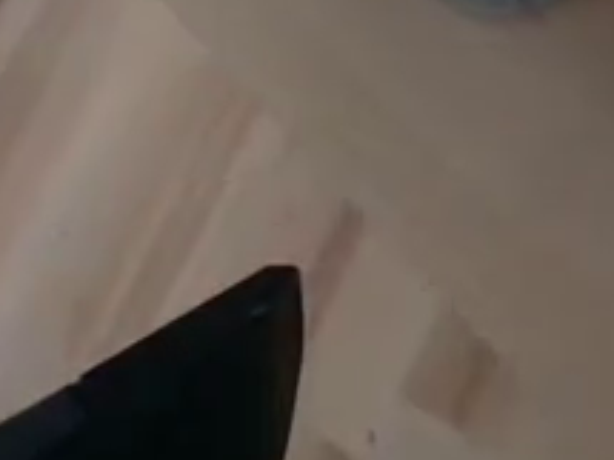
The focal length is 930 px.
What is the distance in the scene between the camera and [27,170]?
452 mm

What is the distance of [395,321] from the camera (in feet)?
1.192

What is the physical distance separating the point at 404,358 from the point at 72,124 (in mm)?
194

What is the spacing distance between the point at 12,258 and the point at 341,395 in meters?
0.173

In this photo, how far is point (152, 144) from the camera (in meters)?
0.424

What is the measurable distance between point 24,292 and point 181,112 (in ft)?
0.353

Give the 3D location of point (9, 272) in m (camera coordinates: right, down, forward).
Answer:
(-0.131, 0.018, 0.447)

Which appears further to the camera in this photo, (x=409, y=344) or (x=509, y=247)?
(x=409, y=344)

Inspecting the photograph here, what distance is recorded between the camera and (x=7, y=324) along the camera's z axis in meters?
0.444

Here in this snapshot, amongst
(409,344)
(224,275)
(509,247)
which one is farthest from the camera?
(224,275)

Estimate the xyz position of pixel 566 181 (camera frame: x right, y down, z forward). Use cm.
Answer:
(5.7, -1.1, 19.8)

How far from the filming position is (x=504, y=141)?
20.6 centimetres

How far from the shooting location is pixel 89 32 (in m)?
0.449

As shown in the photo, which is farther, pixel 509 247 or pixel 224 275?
pixel 224 275

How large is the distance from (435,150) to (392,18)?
0.035 metres

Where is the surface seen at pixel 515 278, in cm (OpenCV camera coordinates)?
(4.6, 1.1, 20.0)

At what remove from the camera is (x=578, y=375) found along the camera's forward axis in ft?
0.629

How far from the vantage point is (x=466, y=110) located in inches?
8.30

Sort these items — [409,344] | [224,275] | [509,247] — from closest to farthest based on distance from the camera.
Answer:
[509,247] < [409,344] < [224,275]

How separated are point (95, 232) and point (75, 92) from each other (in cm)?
6.8

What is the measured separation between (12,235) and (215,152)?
0.108 m

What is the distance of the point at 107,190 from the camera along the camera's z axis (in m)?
0.431
